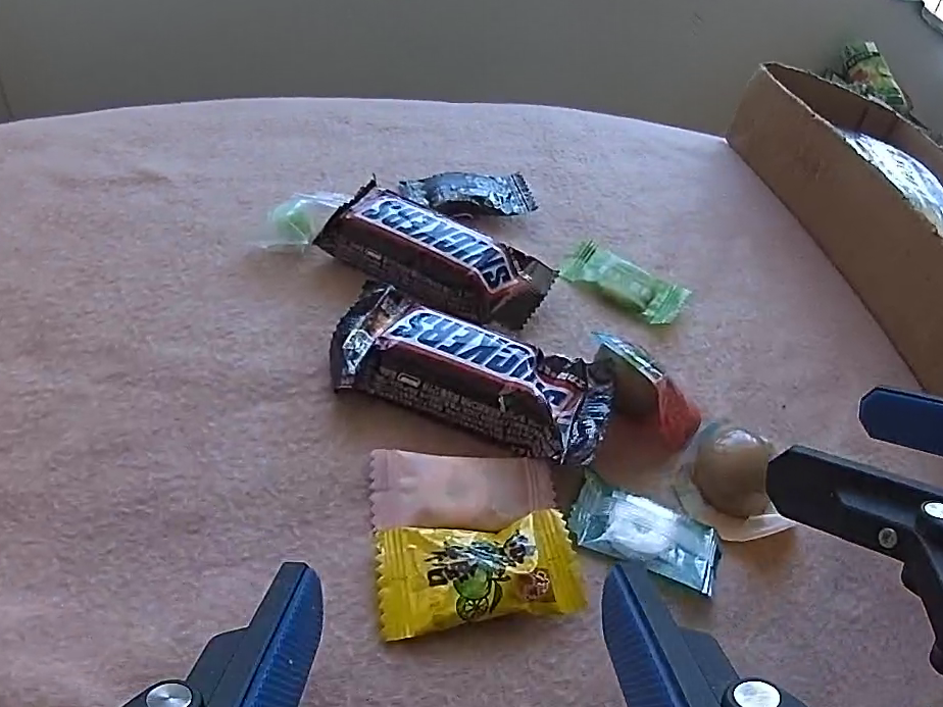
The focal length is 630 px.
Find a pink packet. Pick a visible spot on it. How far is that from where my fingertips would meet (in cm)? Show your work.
Where the fingertips would meet: pixel (461, 578), depth ≈ 13.1 cm
Pink packet: pixel (414, 489), depth ≈ 15.9 cm
Ahead = object depth − fingertip depth = 15.9 − 13.1 = 2.8 cm
Right of the fingertips ≈ -1.2 cm
Down from the fingertips ≈ -1.6 cm
Distance = √(ahead² + right² + down²) = √(2.8² + (-1.2)² + (-1.6)²) = 3.4 cm
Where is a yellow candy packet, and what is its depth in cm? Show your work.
Location: (437, 575)
Edge pixels: (377, 586), (574, 555)
Span in pixels = √((574 − 377)² + (586 − 555)²) = 199 px
True span ≈ 4.8 cm
Depth = focal length × true span / span in pixels = 630 × 4.8 / 199 = 15.2 cm
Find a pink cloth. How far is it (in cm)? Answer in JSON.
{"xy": [1, 423], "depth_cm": 14.4}
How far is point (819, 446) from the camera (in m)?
0.202
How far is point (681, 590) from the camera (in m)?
0.155
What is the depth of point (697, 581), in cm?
15.2
